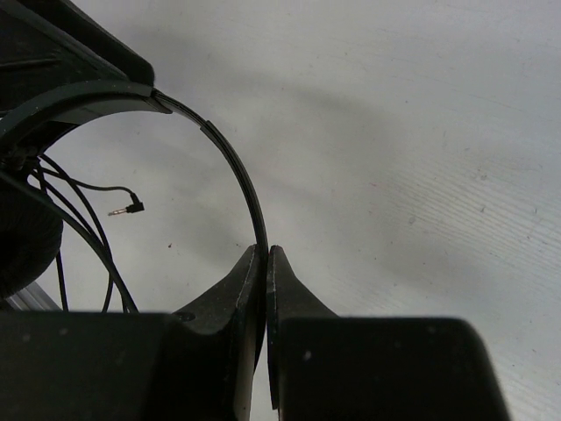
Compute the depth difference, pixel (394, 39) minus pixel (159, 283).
Approximately -0.092 m
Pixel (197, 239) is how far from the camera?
Approximately 0.342 m
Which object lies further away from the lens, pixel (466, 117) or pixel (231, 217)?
Pixel (231, 217)
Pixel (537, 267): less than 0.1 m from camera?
No
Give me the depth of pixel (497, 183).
Approximately 0.233 m
